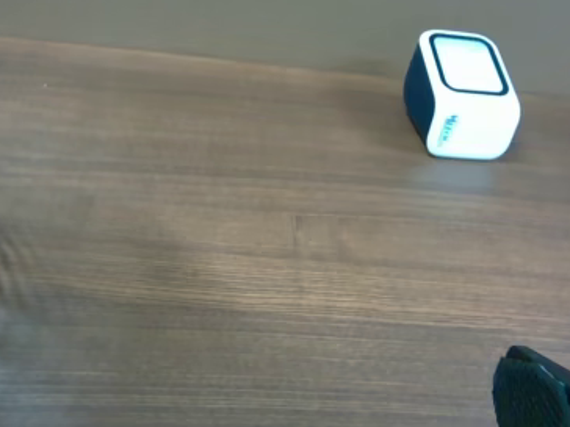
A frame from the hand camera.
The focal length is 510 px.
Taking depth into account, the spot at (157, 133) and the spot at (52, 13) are 23.4 centimetres apart.
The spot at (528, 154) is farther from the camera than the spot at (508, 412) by 46.7 centimetres.
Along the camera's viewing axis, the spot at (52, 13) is 56.0 centimetres out.
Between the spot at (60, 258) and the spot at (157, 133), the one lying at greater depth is the spot at (157, 133).
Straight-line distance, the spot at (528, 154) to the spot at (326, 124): 21.8 centimetres.
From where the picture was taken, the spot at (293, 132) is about 51.5 centimetres away.
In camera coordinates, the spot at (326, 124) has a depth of 53.6 centimetres.
